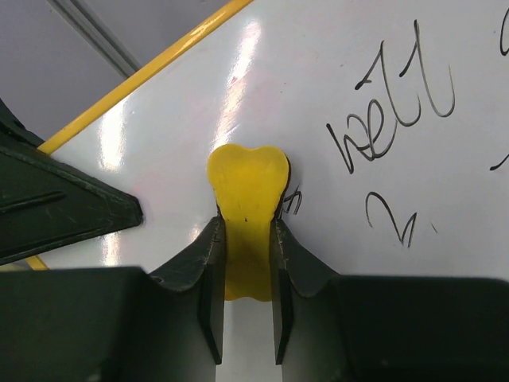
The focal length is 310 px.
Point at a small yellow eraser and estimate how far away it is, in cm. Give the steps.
Position in the image: (248, 178)
Opposite edges: (245, 296), (249, 148)
Apparent span = sqrt((249 - 245)**2 + (296 - 148)**2) = 148 px
Physical span ~ 6.5 cm
Distance from the camera = focal length * physical span / apparent span = 310 * 6.5 / 148 = 13.6 cm
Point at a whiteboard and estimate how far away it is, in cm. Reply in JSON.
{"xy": [278, 73], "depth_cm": 14.7}
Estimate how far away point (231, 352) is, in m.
0.16
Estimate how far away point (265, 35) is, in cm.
14.6
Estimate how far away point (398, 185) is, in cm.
15.7
